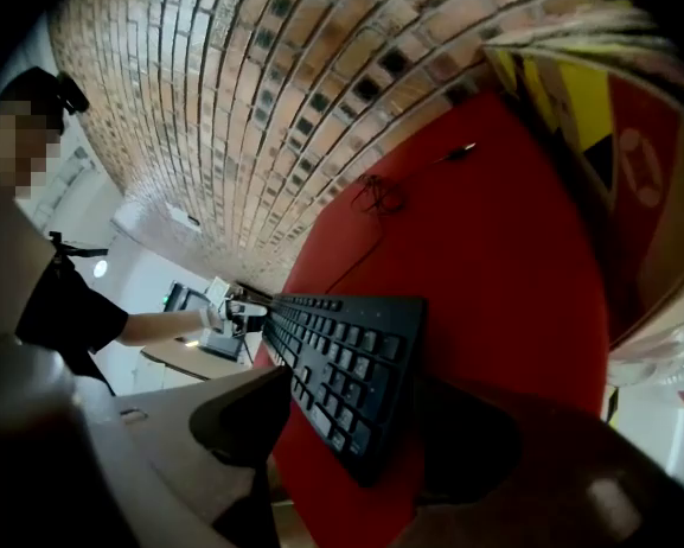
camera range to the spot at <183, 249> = 226.0 centimetres.
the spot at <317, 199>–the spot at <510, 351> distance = 66.3 centimetres.
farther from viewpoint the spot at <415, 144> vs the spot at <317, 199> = The spot at <317, 199>.
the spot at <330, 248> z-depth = 38.1 centimetres.
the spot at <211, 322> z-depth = 43.3 centimetres.
